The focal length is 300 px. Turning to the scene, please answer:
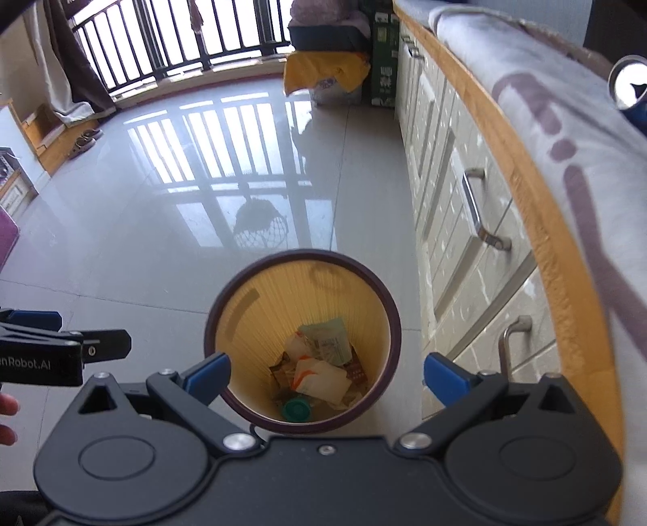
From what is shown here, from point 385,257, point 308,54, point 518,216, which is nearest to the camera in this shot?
point 518,216

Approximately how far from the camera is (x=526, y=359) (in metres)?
0.17

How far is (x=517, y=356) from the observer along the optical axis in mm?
182

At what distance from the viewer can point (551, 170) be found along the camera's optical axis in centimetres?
9.8

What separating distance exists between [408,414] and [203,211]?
31.44 inches

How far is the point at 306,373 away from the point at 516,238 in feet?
1.29

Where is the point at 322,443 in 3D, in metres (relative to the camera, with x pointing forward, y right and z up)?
(0.056, -0.002, -0.033)

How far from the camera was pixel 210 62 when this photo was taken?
1.45m

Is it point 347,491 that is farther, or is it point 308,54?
point 308,54

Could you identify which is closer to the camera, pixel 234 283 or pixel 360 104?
pixel 234 283

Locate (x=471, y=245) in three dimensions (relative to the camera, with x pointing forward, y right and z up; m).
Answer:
(0.303, 0.154, 0.039)

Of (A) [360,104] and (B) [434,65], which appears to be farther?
(A) [360,104]

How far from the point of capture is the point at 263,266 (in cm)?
41.3

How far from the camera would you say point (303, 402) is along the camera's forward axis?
49.2cm

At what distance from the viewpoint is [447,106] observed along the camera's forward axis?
368mm

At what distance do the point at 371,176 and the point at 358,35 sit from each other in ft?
2.04

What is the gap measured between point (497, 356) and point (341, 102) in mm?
1268

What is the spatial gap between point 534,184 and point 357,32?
46.21 inches

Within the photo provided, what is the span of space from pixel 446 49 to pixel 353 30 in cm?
93.8

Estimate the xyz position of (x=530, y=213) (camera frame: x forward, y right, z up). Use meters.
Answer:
(0.132, 0.106, 0.036)

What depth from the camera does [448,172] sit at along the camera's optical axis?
392 mm

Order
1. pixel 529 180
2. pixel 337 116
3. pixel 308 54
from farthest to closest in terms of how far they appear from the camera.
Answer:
pixel 337 116
pixel 308 54
pixel 529 180

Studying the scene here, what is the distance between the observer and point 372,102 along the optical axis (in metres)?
1.14
